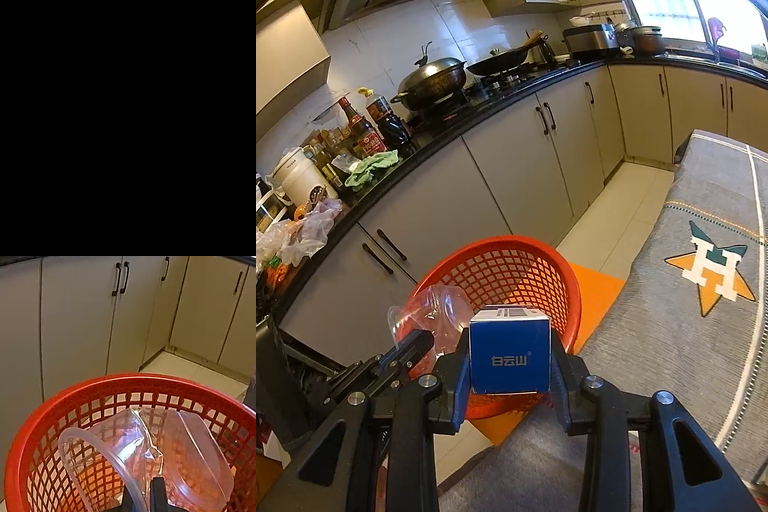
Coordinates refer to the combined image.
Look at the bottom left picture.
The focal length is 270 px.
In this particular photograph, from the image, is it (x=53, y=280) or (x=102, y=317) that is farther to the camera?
(x=102, y=317)

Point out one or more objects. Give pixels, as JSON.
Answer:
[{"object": "red basket", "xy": [155, 404]}]

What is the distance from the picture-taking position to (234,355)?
162.3 cm

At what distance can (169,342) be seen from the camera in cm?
182.4

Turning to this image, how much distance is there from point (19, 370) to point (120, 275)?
0.519 meters

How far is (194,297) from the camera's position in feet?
5.239

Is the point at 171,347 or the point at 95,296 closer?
the point at 95,296

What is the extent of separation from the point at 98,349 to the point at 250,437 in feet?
2.882

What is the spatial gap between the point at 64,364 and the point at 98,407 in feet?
2.233

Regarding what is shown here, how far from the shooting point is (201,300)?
62.07 inches

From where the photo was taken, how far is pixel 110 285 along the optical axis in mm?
930

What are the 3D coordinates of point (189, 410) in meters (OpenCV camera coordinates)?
(0.057, 0.024, 0.250)

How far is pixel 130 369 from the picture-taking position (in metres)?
1.447

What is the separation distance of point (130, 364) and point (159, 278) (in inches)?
18.42

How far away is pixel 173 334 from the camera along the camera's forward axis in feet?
5.866

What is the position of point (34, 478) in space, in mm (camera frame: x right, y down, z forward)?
(-67, 66, 179)

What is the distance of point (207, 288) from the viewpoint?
1.523 metres

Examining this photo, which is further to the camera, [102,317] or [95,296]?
[102,317]
